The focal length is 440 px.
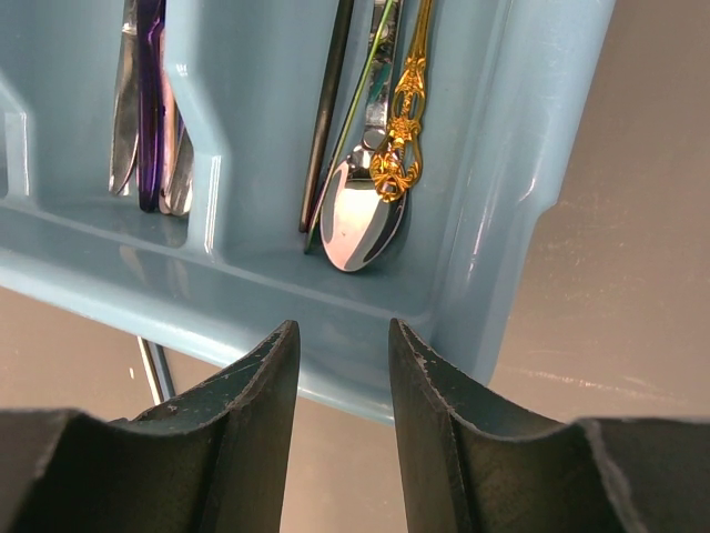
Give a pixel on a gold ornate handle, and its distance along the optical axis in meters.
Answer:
[401, 134], 0.206 meters

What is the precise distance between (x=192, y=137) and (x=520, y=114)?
137mm

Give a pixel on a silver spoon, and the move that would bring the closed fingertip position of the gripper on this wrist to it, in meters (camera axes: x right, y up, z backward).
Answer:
(353, 229), offset (0.003, 0.040, -0.063)

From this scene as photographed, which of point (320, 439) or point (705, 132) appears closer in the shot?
point (705, 132)

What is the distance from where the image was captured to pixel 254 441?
0.077m

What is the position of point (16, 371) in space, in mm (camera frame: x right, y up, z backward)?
(-281, -84, -356)

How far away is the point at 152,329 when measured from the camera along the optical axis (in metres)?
0.176

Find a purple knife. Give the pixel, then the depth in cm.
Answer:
[150, 100], 24.5 cm

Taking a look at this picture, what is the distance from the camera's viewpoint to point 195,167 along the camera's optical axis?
0.200 m

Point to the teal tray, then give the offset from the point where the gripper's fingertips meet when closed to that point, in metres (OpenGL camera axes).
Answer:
[255, 284], offset (-0.042, 0.013, -0.051)

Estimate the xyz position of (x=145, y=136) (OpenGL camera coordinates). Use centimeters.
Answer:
(-12.1, 7.7, -24.9)

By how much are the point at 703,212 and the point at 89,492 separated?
0.760 ft

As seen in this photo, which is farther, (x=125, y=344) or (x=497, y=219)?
(x=125, y=344)

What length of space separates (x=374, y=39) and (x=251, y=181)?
0.088 metres

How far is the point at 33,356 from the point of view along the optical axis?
345 mm

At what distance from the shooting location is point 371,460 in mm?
266

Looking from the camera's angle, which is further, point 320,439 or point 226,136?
point 320,439

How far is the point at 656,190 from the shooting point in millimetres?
188

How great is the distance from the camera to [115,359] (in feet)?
1.038

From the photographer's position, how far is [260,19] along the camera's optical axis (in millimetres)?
195

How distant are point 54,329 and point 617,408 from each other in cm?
37.9
